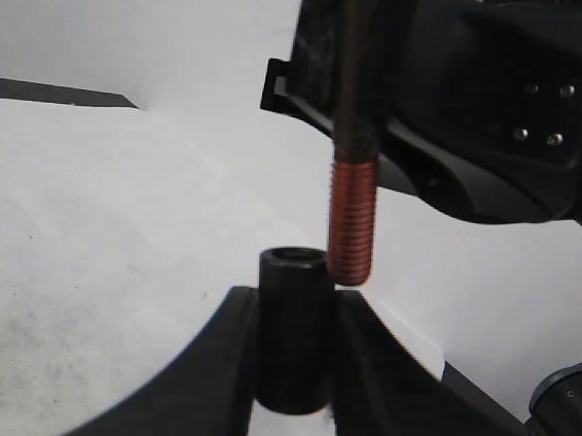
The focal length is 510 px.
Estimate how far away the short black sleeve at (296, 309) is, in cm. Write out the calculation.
Real size ≈ 3.5 cm
Opposite edges: (295, 415), (297, 247)
Size in pixels = √((297 − 295)² + (415 − 247)²) = 168 px
Depth = focal length × real size ÷ size in pixels = 510 × 3.5 ÷ 168 = 10.6 cm
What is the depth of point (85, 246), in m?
0.45
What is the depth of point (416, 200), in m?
0.70
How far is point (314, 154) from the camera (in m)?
0.75
